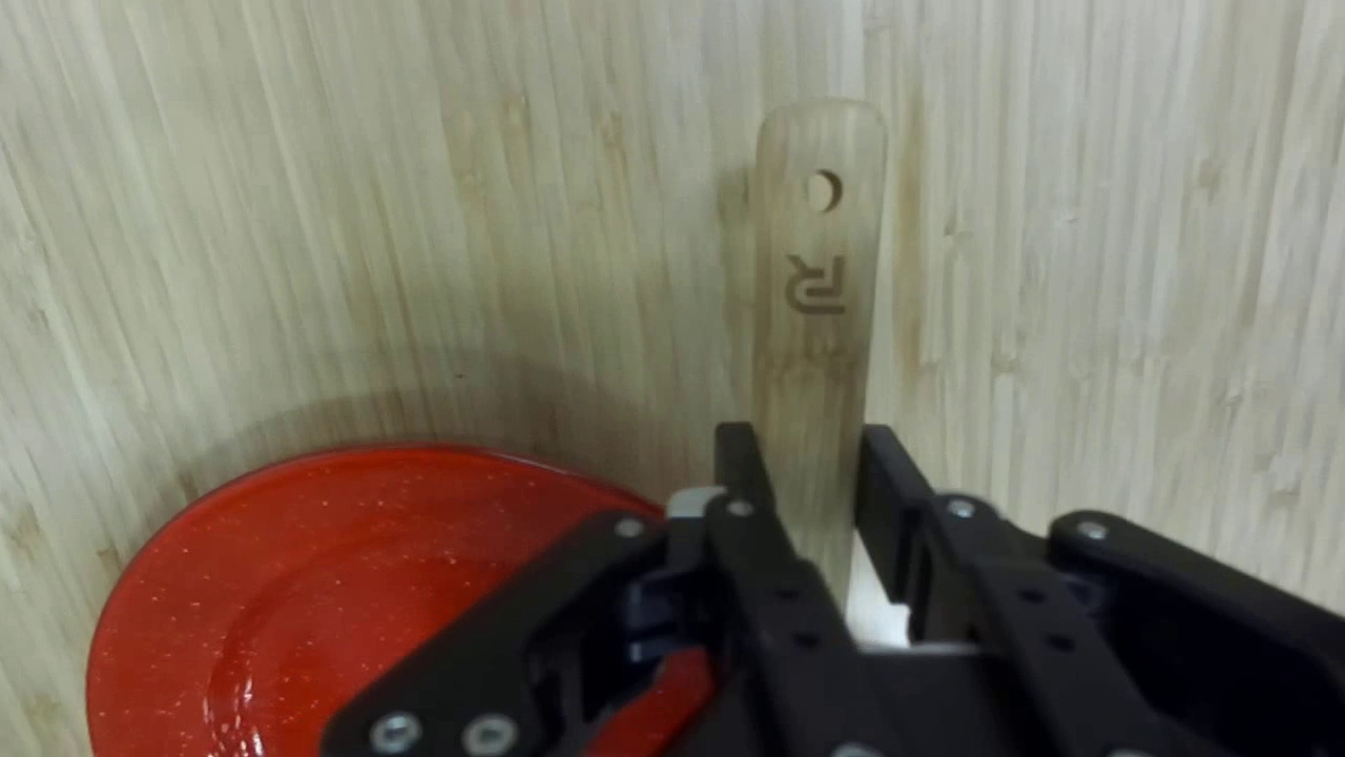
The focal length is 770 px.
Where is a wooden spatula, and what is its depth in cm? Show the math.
Pixel: (820, 182)
Opposite edges: (753, 342), (868, 352)
Apparent size = √((868 − 753)² + (352 − 342)²) = 115 px
Real size ≈ 2.3 cm
Depth = focal length × real size ÷ apparent size = 770 × 2.3 ÷ 115 = 15.4 cm
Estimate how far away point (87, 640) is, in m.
0.280
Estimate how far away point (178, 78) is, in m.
0.208
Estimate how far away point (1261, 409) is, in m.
0.216
